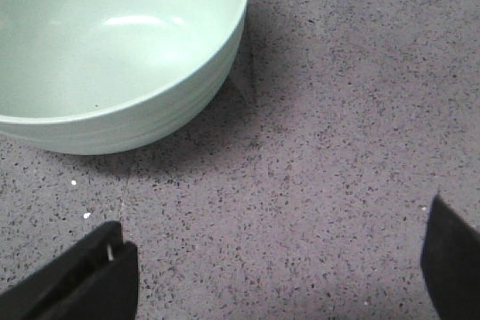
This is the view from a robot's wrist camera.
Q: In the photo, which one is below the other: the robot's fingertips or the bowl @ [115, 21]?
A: the robot's fingertips
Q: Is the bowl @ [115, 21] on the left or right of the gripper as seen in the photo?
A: left
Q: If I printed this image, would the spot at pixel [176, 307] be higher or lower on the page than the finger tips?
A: lower
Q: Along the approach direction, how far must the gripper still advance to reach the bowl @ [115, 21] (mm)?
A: about 263 mm
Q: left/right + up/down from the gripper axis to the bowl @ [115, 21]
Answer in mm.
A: left 127 mm and up 28 mm
